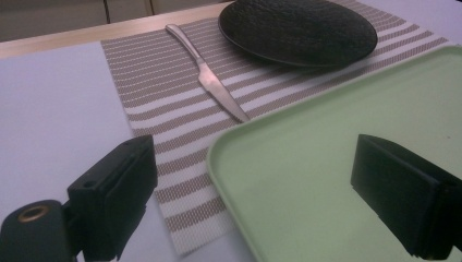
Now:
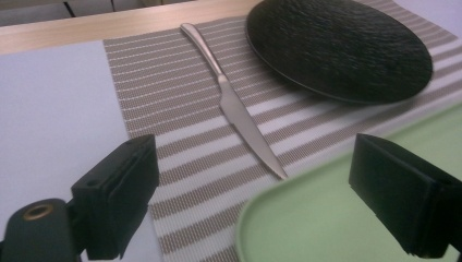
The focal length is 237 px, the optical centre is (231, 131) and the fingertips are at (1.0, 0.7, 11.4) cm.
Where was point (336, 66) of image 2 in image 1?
[297, 46]
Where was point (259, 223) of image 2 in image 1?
[228, 156]
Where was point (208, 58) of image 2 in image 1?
[188, 48]
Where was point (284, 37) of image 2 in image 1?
[253, 28]
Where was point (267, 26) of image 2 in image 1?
[238, 20]
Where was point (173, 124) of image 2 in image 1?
[159, 95]
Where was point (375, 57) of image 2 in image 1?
[331, 37]
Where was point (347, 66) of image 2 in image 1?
[307, 45]
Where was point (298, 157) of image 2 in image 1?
[263, 111]
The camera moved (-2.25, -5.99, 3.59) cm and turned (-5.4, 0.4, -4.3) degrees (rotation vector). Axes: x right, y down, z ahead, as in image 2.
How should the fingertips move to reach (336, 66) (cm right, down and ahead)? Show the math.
Match in image 1: (297, 46)
Lens distortion: small
Corrected for the turn = (297, 46) rotated by (5.4, -0.4, 4.3) degrees = (305, 25)
Disparity in y = 25 − 66 = -41 px
Pixels from centre = 25 − 131 = -106 px
Depth = (focal length × move down − pixels from centre × move ahead) / disparity = (237 × (-5.99) − (-106) × 3.59) / (-41) = (-1419.63 − (-380.54)) / (-41) = -1039.09 / (-41) = 25.3 cm
Right of the camera = (x − centre x) × depth / focal length = (336 − 231) × 25.3 / 237 = 11.2 cm
Down from the camera = (y − centre y) × depth / focal length = (66 − 131) × 25.3 / 237 = -6.9 cm
Offset = (right, down, depth) − fingertips = (11.2, -6.9, 25.3) − (1.0, 0.7, 11.4) = (10.2, -7.6, 13.9) cm
If I closed now, would that point be between the fingertips? no
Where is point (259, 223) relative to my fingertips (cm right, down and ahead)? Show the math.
Match in image 1: (228, 156)
Lens distortion: small
Corrected for the turn = (228, 156) rotated by (5.4, -0.4, 4.3) degrees = (225, 133)
Disparity in y = 133 − 223 = -90 px
Pixels from centre = 133 − 131 = 2 px
Depth = (focal length × move down − pixels from centre × move ahead) / disparity = (237 × (-5.99) − 2 × 3.59) / (-90) = (-1419.63 − 7.18) / (-90) = -1426.81 / (-90) = 15.9 cm
Right of the camera = (x − centre x) × depth / focal length = (259 − 231) × 15.9 / 237 = 1.9 cm
Down from the camera = (y − centre y) × depth / focal length = (223 − 131) × 15.9 / 237 = 6.2 cm
Offset = (right, down, depth) − fingertips = (1.9, 6.2, 15.9) − (1.0, 0.7, 11.4) = (0.9, 5.5, 4.5) cm
If I closed now, would that point be between the fingertips? no
